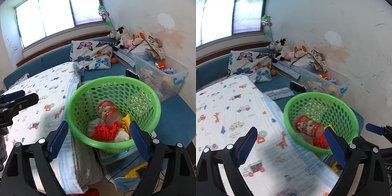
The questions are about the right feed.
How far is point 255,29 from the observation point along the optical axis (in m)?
1.493

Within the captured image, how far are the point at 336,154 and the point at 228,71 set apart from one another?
1.251m

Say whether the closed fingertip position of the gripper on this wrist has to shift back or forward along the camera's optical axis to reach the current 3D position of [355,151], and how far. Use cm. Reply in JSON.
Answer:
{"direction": "back", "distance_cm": 7.1}

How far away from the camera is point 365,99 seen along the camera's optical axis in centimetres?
68.6

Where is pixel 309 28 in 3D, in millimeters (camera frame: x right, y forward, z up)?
(187, 882, 840)

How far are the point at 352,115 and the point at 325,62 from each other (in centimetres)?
76.7

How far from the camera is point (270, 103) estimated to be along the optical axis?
0.320 metres

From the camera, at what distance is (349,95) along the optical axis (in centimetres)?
81.9

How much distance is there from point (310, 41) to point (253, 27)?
143.1 cm

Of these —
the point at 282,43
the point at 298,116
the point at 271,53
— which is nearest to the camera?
the point at 298,116

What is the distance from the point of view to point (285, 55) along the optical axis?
1143 millimetres

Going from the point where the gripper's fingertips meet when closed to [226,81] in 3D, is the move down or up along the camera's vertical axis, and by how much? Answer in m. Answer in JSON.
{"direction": "up", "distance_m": 0.141}

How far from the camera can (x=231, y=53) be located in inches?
34.21

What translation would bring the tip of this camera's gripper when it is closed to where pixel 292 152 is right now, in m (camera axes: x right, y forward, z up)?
(0.002, 0.060, -0.085)

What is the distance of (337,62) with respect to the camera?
80.9cm

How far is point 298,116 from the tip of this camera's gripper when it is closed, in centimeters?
27.5

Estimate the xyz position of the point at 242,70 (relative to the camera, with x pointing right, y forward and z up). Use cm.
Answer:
(-61.1, 95.6, 34.0)

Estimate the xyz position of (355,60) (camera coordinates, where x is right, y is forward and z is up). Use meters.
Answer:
(0.561, 0.653, 0.349)

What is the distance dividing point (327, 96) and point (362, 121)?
63.6 centimetres

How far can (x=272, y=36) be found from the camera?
1.404 m

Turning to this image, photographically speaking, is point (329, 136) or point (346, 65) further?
point (346, 65)

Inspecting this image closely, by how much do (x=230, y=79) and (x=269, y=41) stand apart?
1.413m

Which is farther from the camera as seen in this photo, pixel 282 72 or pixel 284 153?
pixel 282 72

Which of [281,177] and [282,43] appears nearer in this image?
[281,177]

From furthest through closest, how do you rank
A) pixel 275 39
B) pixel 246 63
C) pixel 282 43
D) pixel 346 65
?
pixel 275 39 → pixel 282 43 → pixel 246 63 → pixel 346 65

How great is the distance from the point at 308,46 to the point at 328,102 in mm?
883

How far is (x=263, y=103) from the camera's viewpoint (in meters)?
0.313
